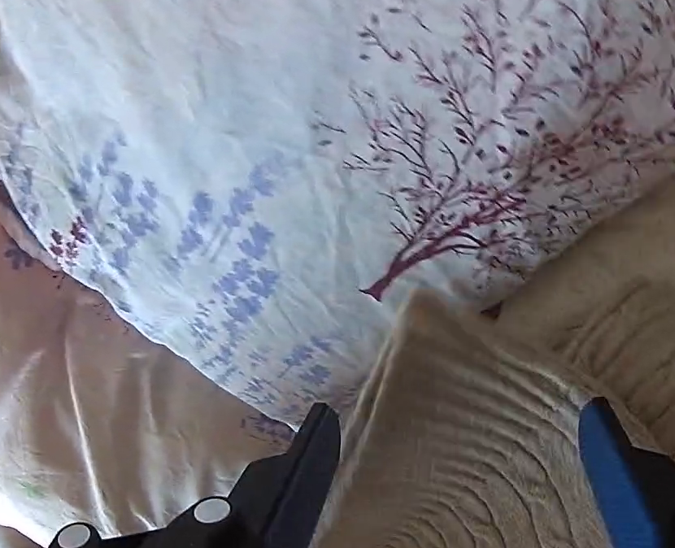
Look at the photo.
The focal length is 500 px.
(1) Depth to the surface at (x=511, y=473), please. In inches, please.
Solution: 5.7 in.
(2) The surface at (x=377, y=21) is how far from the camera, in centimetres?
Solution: 11.1 cm.
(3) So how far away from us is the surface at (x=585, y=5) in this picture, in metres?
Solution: 0.092 m.
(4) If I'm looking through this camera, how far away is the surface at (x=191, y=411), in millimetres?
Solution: 299 mm.
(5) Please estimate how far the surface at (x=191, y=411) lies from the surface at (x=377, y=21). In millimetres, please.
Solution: 258 mm.
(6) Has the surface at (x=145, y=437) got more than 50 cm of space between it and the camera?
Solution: No.
